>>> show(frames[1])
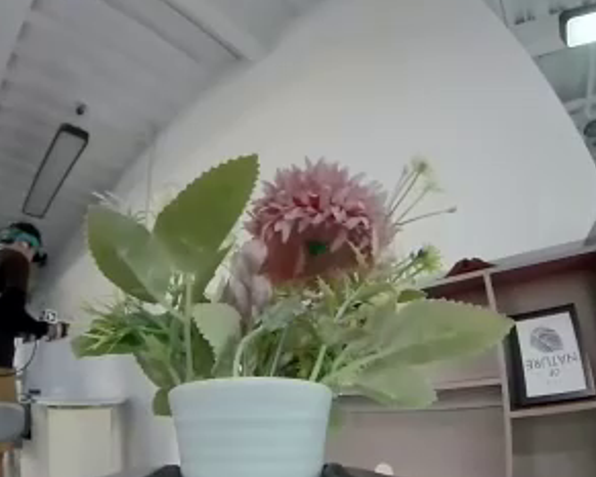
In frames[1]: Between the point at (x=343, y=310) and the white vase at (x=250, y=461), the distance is 0.060 meters.
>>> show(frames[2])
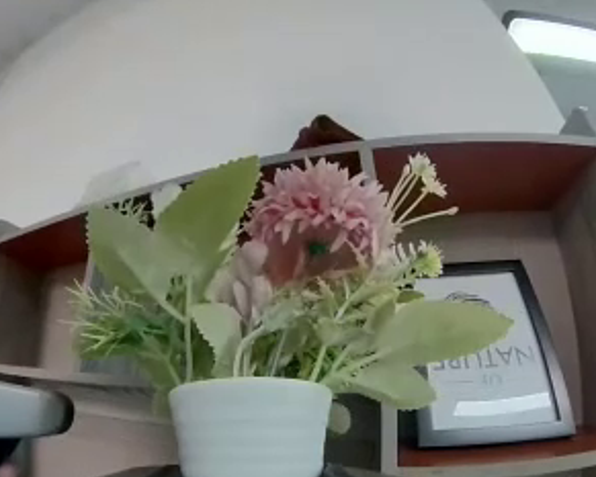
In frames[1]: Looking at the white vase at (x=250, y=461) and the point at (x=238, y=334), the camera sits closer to the white vase at (x=250, y=461).
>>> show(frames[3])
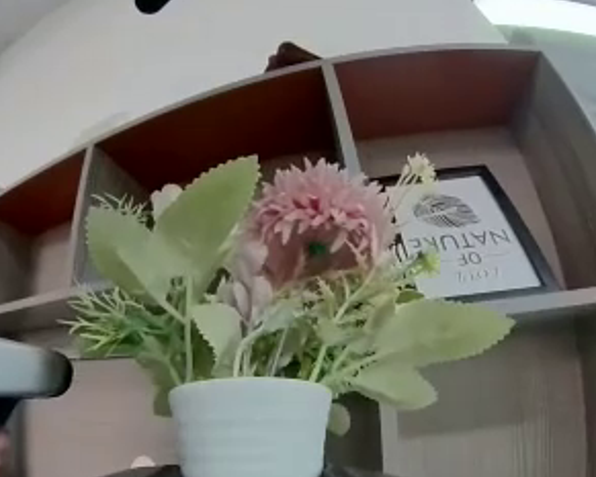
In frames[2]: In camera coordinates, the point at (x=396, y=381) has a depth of 0.106 meters.
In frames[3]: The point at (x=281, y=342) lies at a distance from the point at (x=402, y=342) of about 0.045 meters.
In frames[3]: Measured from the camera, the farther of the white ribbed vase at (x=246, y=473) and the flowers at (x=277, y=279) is the flowers.
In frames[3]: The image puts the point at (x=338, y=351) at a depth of 0.107 meters.
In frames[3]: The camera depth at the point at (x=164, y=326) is 0.102 meters.
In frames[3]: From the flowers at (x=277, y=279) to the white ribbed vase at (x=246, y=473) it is 0.066 meters.
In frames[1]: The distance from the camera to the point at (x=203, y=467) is 0.078 meters.
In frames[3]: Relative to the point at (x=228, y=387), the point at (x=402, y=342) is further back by 0.024 meters.
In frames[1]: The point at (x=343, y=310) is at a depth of 0.108 meters.
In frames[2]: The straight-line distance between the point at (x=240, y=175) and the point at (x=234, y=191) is 0.006 meters.
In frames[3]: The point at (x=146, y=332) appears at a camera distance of 0.101 meters.
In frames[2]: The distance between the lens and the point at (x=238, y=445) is 0.081 meters.
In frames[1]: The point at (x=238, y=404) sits 0.083 meters from the camera.
